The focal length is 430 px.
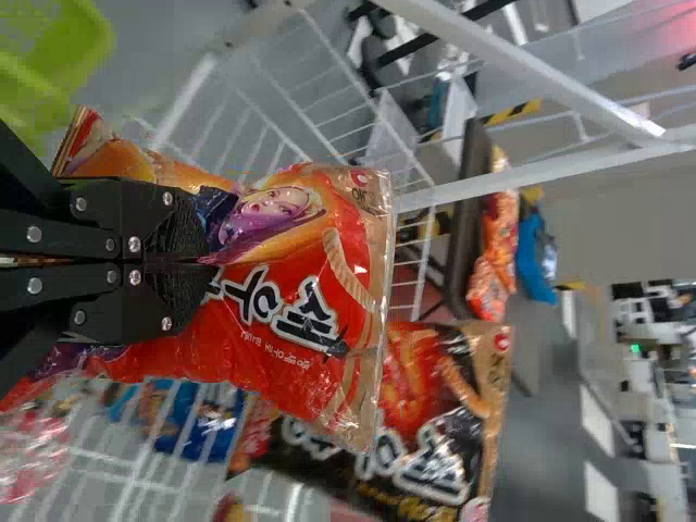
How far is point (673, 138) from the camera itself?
14.03 inches

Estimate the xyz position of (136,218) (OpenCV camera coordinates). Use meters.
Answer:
(-0.068, -0.013, 0.134)

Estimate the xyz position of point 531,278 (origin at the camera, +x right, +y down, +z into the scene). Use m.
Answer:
(0.681, 0.078, 1.633)

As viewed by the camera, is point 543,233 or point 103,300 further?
point 543,233

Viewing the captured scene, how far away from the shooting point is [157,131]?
13.36 inches

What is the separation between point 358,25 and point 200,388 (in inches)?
103.23

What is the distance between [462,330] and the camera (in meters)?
0.334

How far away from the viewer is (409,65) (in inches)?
117.20

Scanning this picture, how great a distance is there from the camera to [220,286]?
18.3cm

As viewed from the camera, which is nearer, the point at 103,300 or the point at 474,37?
the point at 103,300

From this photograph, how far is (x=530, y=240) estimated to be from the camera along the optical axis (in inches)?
63.12

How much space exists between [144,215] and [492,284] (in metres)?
1.204

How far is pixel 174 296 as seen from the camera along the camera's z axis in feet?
0.510

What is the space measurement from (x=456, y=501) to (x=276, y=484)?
172 millimetres

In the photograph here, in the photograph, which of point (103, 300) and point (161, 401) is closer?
point (103, 300)

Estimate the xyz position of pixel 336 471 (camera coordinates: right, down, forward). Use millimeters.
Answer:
(-12, 153, 306)

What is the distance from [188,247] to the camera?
163 mm

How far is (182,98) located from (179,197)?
24.2 cm

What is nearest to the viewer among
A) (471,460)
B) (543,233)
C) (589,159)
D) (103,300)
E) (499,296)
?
(103,300)

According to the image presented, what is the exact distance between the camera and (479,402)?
305 mm

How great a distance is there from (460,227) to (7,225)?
119.9cm

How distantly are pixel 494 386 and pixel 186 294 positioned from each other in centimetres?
23.6

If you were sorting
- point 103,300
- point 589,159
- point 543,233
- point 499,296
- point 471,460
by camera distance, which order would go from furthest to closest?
point 543,233 > point 499,296 > point 589,159 > point 471,460 > point 103,300
